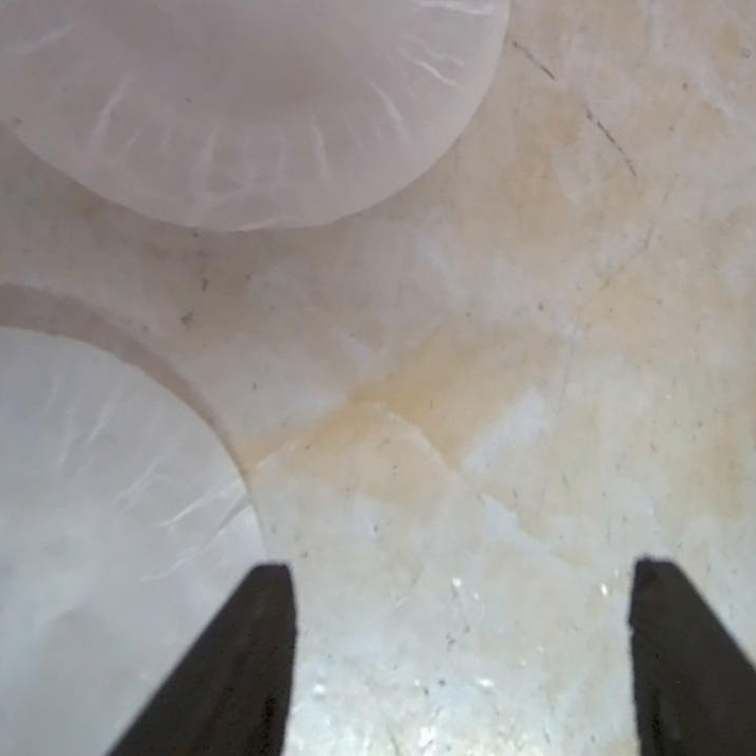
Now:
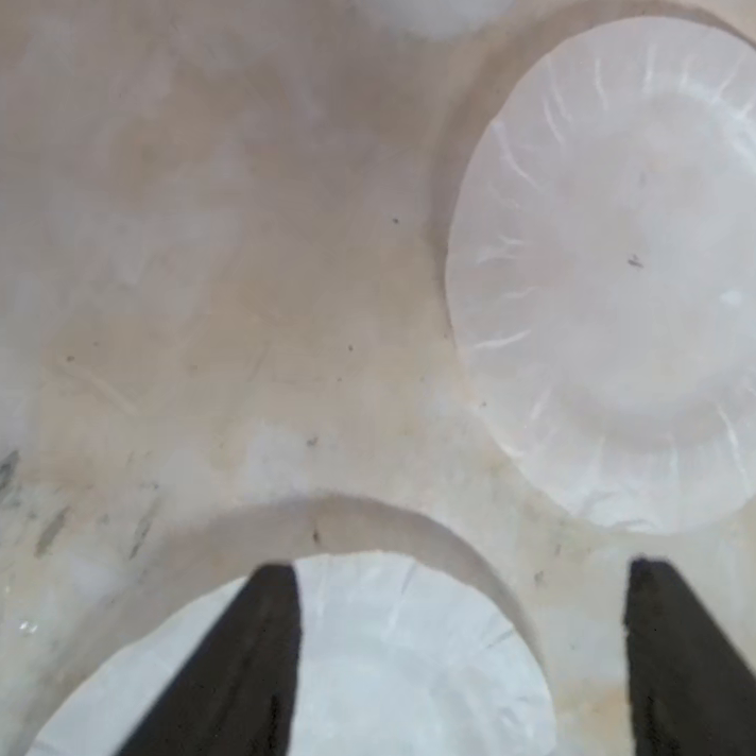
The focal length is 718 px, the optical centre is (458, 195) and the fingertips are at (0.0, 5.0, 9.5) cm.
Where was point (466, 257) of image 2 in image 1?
out of view
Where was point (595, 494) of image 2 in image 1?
[219, 203]
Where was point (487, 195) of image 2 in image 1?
out of view
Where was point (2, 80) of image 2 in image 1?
out of view
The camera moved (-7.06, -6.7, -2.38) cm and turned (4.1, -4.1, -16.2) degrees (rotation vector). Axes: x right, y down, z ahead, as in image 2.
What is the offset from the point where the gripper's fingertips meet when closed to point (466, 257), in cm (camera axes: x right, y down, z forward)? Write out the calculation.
In image 1: out of view, so can't triangulate
Estimated depth: about 16.2 cm
Right of the camera = (x - centre x) * depth / focal length = (466 - 458) * 16.2 / 718 = 0.2 cm
Down from the camera = (y - centre y) * depth / focal length = (257 - 195) * 16.2 / 718 = 1.4 cm
Offset = (right, down, depth) - fingertips = (0.2, 1.4, 16.2) - (0.0, 5.0, 9.5) = (0.2, -3.6, 6.7) cm
Is that point where the fingertips would close? no
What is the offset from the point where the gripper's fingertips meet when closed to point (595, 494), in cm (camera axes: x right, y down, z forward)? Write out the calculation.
In image 1: (219, 203)
Lens distortion: small
Without the rotation = (219, 203) rotated by (-4.1, 4.1, 16.2) degrees = (274, 195)
Parallax in x = 274 - 595 = -321 px
Pixels from centre = 274 - 458 = -184 px
Depth = (focal length * move right - pixels from centre * move ahead) / parallax = (718 * (-7.06) - (-184) * (-2.38)) / (-321) = (-5069.08 - 437.92) / (-321) = -5507 / (-321) = 17.2 cm
Right of the camera: about 3.3 cm
Down from the camera: about 6.7 cm
Offset = (right, down, depth) - fingertips = (3.3, 6.7, 17.2) - (0.0, 5.0, 9.5) = (3.3, 1.7, 7.7) cm
Is that point where the fingertips would close? no
